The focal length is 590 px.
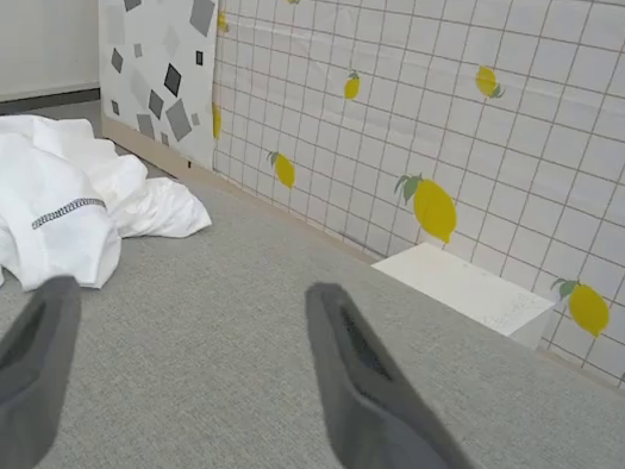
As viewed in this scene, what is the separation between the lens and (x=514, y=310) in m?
0.91

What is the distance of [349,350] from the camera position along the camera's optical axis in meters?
0.09

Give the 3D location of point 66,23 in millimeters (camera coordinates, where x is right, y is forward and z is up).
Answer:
(-827, 1883, 727)

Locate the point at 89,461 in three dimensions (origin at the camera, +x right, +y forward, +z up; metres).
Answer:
(-0.106, 0.268, -0.111)

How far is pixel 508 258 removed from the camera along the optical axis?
0.97 meters

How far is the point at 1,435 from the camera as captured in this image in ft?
0.22

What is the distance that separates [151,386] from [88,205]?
150 mm

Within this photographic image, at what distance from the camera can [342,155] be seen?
1137 mm

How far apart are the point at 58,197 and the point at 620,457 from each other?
0.37m

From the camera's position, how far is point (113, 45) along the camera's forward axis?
1.55 metres

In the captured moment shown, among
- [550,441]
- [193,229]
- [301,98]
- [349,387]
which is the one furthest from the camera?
[301,98]

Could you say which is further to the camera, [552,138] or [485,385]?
[552,138]

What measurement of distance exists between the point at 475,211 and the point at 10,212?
0.75 m

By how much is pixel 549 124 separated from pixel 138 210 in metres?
0.62

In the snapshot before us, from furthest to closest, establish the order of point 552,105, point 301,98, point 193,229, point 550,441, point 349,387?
point 301,98, point 552,105, point 193,229, point 550,441, point 349,387

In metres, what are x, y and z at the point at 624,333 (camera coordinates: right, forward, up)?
(0.406, 0.890, -0.134)

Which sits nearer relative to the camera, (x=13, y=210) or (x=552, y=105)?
(x=13, y=210)

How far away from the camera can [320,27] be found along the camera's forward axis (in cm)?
109.3

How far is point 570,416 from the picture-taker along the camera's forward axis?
1.221 feet

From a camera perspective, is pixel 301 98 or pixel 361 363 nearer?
pixel 361 363

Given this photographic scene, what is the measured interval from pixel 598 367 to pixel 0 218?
83.7 cm

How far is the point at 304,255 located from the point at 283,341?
14.0cm

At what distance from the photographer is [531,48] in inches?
34.34
